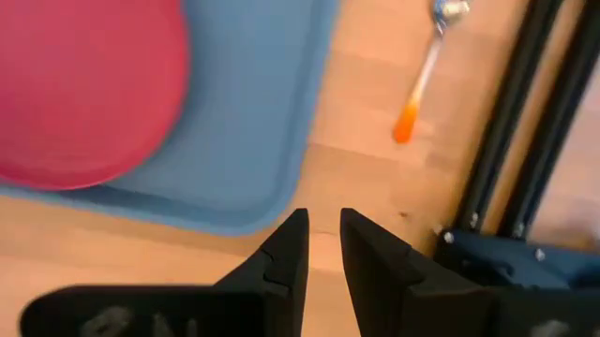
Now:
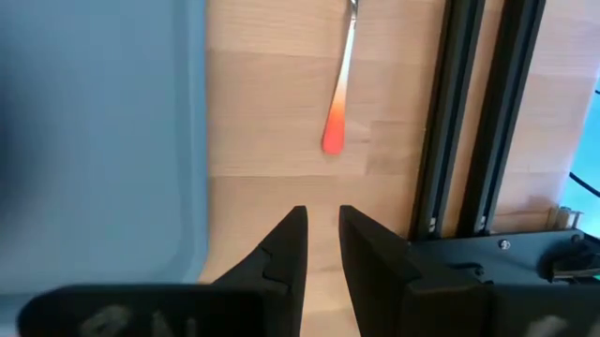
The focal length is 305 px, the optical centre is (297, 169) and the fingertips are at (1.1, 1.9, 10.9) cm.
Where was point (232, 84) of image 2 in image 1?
[339, 77]
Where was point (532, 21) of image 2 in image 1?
[590, 67]
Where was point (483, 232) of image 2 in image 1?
[520, 239]
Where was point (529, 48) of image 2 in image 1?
[585, 87]
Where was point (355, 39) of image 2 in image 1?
[437, 58]
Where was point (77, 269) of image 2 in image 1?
[195, 191]
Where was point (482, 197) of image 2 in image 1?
[522, 207]
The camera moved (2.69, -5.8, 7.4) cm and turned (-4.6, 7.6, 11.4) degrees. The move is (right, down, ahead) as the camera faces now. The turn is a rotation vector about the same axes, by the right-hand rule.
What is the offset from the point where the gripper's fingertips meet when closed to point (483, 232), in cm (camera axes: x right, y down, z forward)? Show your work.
Match in image 1: (520, 239)
Lens distortion: small
With the camera's turn undone = (520, 239) rotated by (4.6, -7.6, -11.4) degrees = (468, 172)
Parallax in y = 172 - 232 = -60 px
Pixels from centre = 172 - 169 = 3 px
Depth = (focal length · move down - pixels from centre · move ahead) / parallax = (305 · (-5.8) - 3 · 7.4) / (-60) = (-1769 - 22.2) / (-60) = -1791.2 / (-60) = 29.9 cm
Right of the camera ≈ 18.5 cm
Down from the camera ≈ 6.3 cm
From the fingertips = (right, down, depth) - fingertips = (18.5, 6.3, 29.9) - (1.1, 1.9, 10.9) = (17.4, 4.4, 19.0) cm
Would the fingertips close on that exact spot? no
